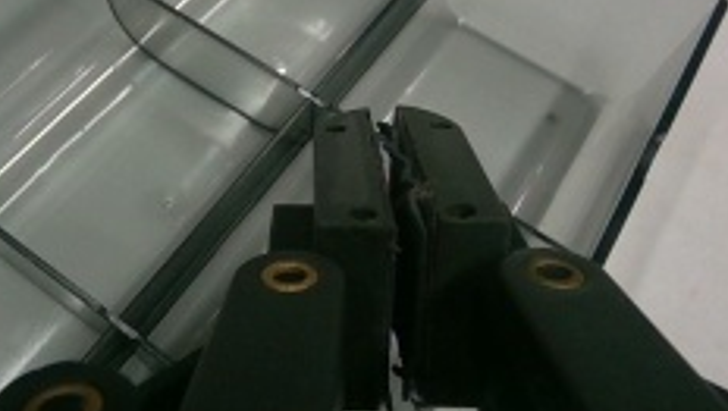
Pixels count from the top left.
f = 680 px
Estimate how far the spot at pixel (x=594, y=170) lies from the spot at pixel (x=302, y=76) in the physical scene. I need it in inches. Roughly 3in.
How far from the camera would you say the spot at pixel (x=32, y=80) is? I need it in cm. Roughly 16cm from the viewpoint.
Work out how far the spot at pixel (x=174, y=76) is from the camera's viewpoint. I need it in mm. Roughly 166mm.
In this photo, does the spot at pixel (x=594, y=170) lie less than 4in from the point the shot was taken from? No.
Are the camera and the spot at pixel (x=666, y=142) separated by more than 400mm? No.
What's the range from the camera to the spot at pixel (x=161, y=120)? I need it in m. It's 0.16m away.
